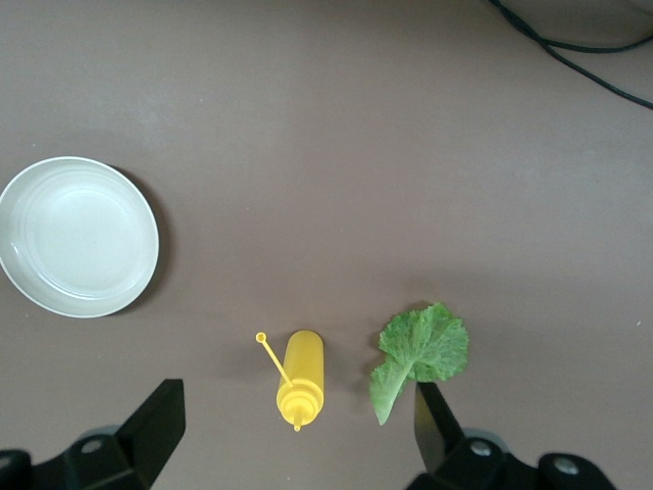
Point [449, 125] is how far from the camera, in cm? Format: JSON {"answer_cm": 49}
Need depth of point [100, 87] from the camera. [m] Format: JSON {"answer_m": 0.47}
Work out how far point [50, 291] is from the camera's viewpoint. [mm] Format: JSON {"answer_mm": 499}
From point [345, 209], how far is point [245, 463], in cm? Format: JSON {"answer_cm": 39}
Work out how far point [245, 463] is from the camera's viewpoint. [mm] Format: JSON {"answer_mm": 556}
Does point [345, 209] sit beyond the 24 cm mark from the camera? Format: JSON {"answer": true}
